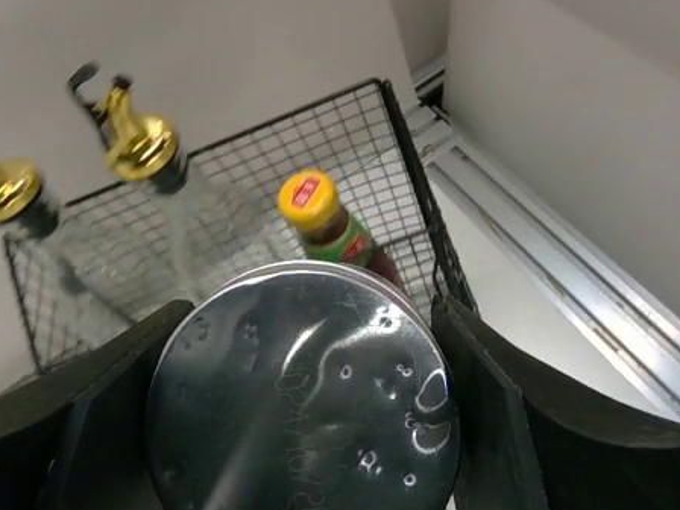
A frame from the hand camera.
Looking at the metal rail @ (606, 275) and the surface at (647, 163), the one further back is the metal rail @ (606, 275).
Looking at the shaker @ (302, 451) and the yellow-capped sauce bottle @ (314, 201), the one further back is the yellow-capped sauce bottle.
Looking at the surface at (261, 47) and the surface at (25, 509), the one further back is the surface at (261, 47).
